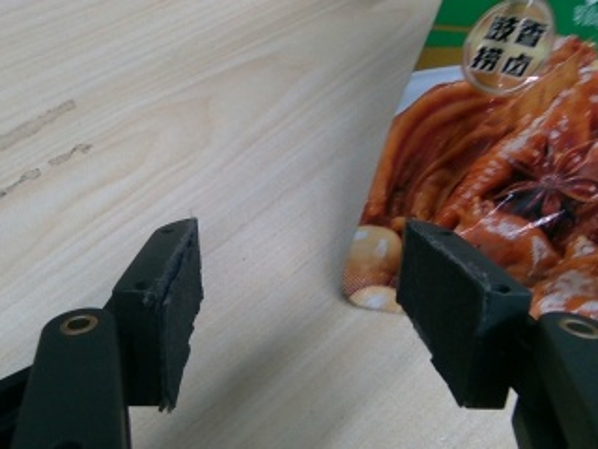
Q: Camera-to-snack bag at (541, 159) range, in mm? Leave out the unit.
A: 141
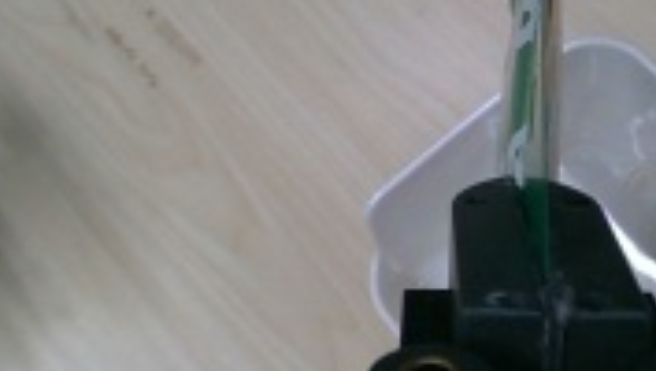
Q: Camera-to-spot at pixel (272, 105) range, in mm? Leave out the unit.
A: 440
